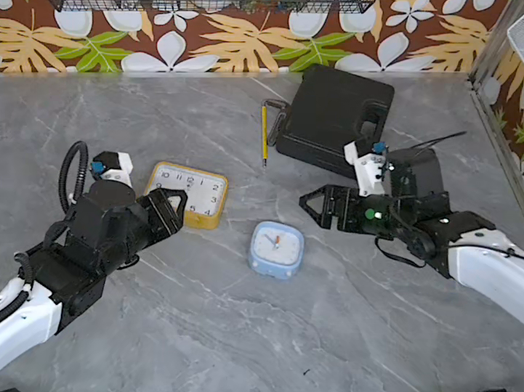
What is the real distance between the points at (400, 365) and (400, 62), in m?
0.68
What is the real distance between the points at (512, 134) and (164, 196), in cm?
83.8
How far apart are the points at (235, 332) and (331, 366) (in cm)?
15.9
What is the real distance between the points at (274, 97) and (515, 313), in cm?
71.4
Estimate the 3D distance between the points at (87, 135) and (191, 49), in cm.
30.8
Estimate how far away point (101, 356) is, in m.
0.85
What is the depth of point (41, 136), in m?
1.12
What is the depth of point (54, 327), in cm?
57.2
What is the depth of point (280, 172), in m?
1.07
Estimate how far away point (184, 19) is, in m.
1.15
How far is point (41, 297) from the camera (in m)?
0.56
